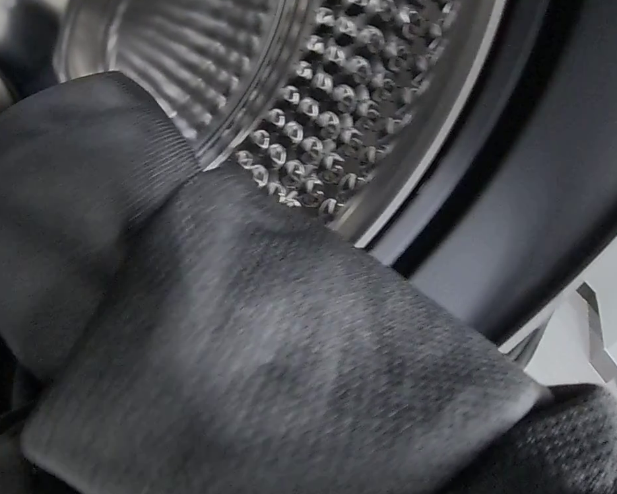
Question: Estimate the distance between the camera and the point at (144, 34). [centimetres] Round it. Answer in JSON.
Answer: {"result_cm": 22}

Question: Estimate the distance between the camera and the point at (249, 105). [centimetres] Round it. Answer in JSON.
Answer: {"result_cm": 36}

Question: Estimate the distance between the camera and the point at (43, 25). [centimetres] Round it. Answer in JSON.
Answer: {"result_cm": 15}

